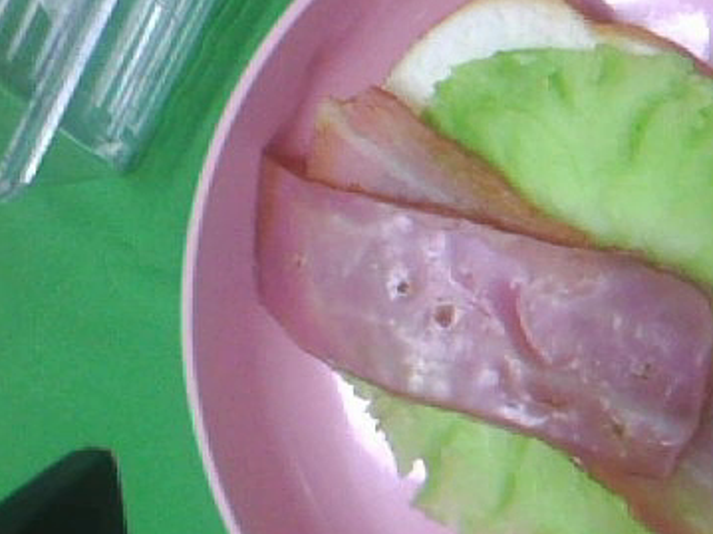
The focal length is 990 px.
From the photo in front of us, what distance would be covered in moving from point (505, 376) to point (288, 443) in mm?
71

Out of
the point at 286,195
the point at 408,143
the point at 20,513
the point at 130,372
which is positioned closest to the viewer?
the point at 20,513

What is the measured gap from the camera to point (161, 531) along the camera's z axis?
303 millimetres

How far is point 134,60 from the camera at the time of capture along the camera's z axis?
29.1 cm

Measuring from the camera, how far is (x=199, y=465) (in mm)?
294

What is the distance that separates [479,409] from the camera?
0.221 metres

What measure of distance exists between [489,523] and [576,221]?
7.2 cm

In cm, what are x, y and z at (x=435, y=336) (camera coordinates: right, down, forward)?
(1.8, 1.6, 22.6)

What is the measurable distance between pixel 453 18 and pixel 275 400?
108 mm

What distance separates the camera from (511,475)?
22.1cm

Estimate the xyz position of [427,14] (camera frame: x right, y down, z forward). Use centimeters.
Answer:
(1.7, -6.1, 23.7)

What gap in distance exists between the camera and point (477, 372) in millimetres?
221

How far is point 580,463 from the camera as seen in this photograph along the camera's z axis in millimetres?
209

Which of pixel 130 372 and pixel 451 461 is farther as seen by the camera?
pixel 130 372

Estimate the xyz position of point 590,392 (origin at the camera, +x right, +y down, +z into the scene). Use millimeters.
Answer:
(49, 27, 207)

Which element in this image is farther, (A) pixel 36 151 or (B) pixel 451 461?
(A) pixel 36 151

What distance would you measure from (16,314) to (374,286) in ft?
0.467

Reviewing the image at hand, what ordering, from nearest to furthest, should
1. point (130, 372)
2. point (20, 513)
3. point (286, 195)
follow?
point (20, 513) → point (286, 195) → point (130, 372)

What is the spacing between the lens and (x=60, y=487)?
0.109 m

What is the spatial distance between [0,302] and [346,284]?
0.141m

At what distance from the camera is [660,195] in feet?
0.654

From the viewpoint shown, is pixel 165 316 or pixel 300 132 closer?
pixel 300 132

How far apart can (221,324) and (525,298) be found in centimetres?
8.3
